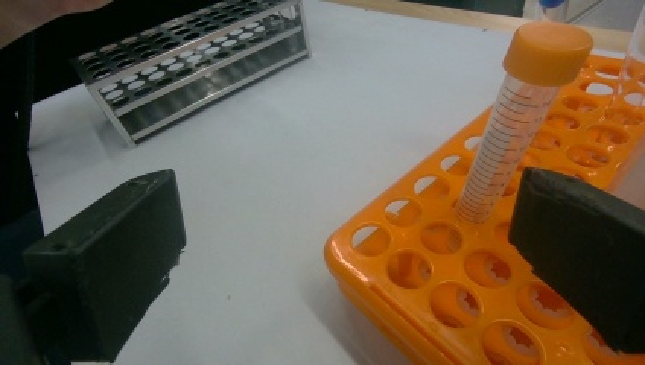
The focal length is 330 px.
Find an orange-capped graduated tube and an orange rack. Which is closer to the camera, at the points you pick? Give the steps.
Orange-capped graduated tube: pixel (549, 49), depth ≈ 9.1 cm
Orange rack: pixel (431, 269), depth ≈ 13.9 cm
Compare the depths: 9.1 < 13.9
Closer to the camera: orange-capped graduated tube
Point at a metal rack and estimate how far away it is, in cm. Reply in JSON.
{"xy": [165, 72], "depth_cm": 35.4}
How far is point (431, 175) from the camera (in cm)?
17.7
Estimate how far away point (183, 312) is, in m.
0.20
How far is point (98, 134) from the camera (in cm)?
37.6
